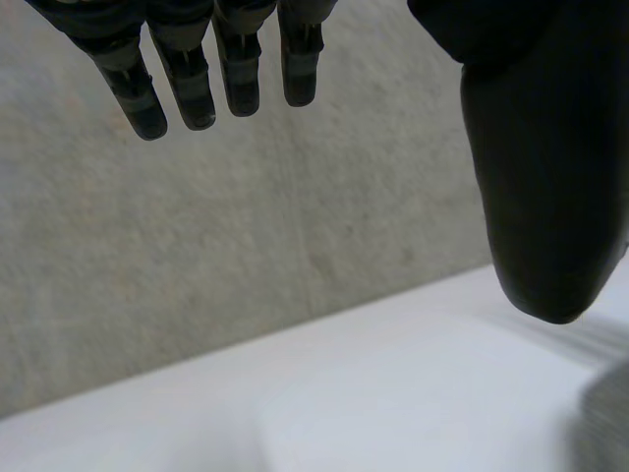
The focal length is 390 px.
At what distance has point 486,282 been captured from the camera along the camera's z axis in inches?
29.64

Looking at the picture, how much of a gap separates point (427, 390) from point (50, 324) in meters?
0.57

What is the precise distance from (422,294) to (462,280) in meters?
0.10

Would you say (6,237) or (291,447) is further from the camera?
(6,237)

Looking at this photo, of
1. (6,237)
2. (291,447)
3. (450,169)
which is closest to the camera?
(291,447)

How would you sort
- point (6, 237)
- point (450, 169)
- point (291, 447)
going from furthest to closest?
point (450, 169), point (6, 237), point (291, 447)

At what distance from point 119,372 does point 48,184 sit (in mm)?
322

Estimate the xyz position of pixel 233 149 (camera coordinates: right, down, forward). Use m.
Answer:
(-0.140, -0.153, 0.659)

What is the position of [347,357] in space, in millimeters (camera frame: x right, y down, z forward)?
(47, 173, 564)

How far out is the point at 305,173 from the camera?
70.0 cm

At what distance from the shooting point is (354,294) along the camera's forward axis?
2.484ft

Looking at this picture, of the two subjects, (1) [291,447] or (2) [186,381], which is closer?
(1) [291,447]

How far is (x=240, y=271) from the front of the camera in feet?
2.25

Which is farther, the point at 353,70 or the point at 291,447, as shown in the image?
the point at 353,70

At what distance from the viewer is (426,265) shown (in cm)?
79.9

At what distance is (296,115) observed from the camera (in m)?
0.68

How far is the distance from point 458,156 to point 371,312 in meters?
0.37

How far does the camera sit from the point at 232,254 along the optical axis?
678 millimetres

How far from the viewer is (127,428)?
1.625 feet

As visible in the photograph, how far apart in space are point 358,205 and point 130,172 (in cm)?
40.0

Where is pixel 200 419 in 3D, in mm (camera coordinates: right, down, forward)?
(-143, 226, 481)

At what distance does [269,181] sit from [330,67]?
0.23 meters

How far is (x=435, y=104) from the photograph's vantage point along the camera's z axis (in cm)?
76.3
